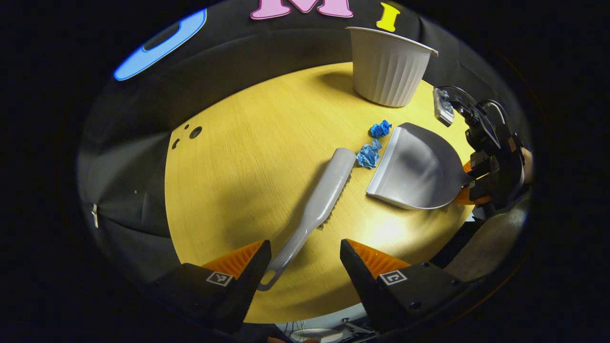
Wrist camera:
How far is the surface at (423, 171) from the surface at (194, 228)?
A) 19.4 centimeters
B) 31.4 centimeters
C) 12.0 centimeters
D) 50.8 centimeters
D
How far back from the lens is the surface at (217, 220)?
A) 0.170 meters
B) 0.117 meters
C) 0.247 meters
C
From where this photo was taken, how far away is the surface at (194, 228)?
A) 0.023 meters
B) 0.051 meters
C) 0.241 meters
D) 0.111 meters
C
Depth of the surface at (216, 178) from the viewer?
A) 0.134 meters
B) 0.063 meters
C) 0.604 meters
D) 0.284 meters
D
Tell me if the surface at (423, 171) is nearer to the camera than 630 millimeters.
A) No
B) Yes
B
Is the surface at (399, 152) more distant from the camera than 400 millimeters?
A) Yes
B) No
B
